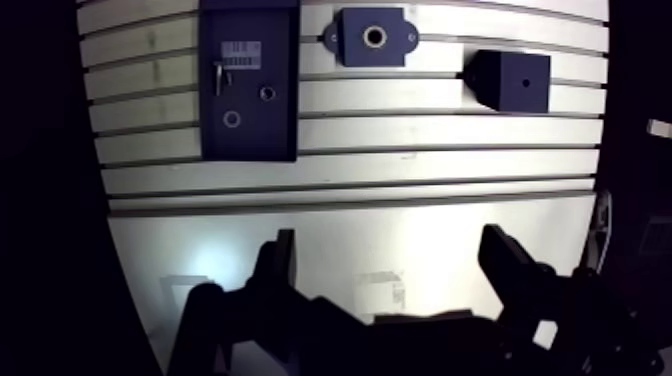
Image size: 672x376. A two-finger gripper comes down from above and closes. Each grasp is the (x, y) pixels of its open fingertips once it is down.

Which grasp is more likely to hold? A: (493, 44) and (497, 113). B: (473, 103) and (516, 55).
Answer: A

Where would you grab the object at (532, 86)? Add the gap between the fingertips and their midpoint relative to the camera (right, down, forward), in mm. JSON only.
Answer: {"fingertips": [[506, 114], [509, 45]], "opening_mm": 90, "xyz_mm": [238, -143, 432]}

